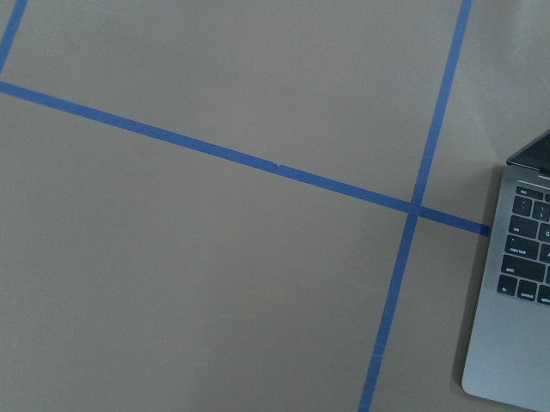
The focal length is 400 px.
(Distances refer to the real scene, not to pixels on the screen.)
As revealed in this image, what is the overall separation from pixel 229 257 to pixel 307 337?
99 mm

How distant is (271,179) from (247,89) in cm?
8.7

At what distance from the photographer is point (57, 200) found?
0.35 m

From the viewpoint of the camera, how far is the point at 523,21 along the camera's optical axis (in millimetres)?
392

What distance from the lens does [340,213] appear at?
365 mm

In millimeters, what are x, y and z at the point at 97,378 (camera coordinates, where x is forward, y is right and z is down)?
(342, -152, 147)

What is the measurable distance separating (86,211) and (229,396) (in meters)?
0.21

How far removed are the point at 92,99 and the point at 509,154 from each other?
39.2cm

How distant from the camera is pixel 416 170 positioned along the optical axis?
0.37 meters

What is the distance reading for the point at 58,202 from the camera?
13.88 inches

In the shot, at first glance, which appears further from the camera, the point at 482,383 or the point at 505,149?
the point at 505,149

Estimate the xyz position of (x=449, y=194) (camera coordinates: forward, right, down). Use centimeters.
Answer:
(37.3, 16.3, -1.2)

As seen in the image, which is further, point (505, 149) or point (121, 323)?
point (505, 149)

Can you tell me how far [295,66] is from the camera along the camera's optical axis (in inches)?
14.76

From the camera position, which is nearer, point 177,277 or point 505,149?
point 177,277

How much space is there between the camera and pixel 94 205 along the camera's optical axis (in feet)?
1.16

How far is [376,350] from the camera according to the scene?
35.6cm

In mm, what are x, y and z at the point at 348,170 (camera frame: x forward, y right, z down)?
(369, 68, -35)

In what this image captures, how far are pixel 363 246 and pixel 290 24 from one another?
22.0 cm

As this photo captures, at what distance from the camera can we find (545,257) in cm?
36.5

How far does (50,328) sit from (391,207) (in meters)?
0.32
